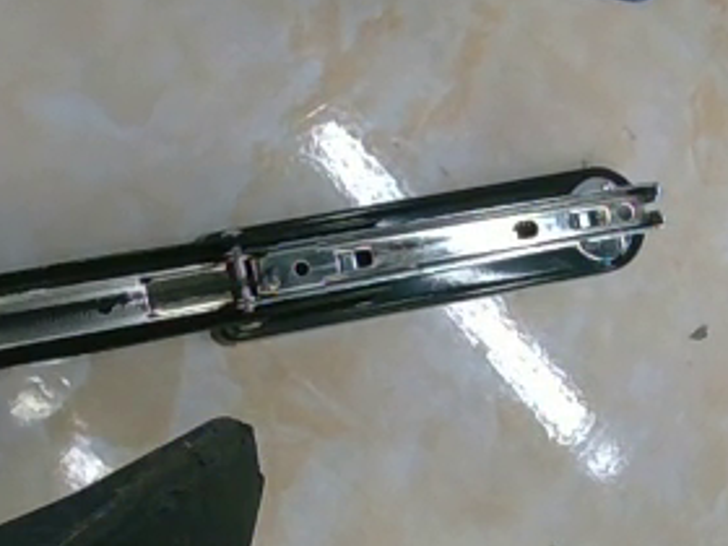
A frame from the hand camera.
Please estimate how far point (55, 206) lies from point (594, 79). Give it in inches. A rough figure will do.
About 7in apart.
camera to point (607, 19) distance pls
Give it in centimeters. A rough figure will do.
Maybe 36cm.
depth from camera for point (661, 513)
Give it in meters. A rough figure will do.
About 0.35m from the camera.
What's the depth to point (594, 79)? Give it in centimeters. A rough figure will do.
About 36cm.
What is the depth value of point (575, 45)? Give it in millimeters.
It's 355mm away.
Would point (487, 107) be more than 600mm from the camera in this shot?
Nope
